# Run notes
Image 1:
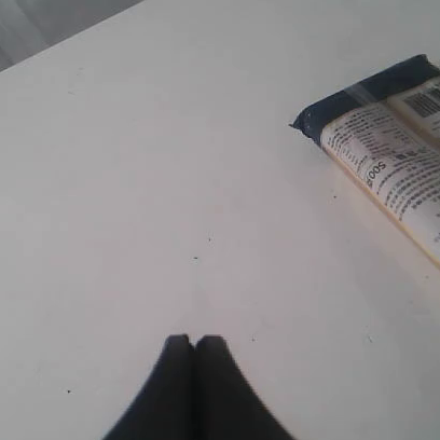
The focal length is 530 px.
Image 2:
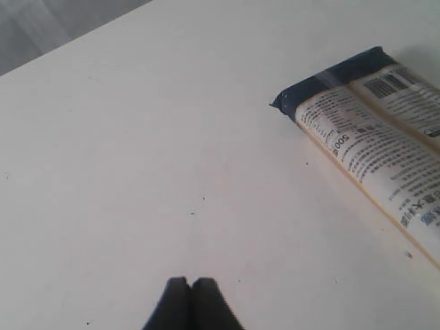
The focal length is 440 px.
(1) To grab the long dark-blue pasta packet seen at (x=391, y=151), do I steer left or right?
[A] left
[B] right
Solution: [B] right
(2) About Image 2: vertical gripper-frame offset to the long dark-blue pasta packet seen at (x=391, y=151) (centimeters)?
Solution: up: 0.7 cm
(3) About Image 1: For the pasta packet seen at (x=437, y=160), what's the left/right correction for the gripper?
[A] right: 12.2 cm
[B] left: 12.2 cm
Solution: [A] right: 12.2 cm
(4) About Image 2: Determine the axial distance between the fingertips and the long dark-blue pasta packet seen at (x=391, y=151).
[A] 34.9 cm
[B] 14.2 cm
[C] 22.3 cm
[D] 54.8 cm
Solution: [B] 14.2 cm
